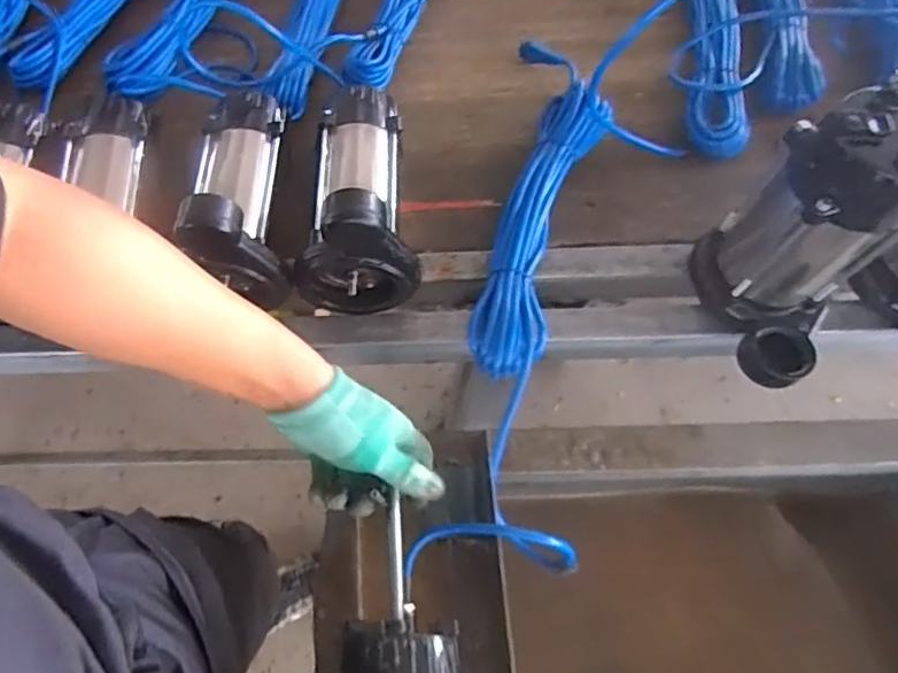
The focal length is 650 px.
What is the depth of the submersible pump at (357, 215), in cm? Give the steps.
Endpoints: (358, 86), (358, 315)
True size ≈ 23.2 cm
Size in pixels = 315 - 86 = 229 px
Distance = focal length · true size / size in pixels = 650 · 23.2 / 229 = 65.9 cm
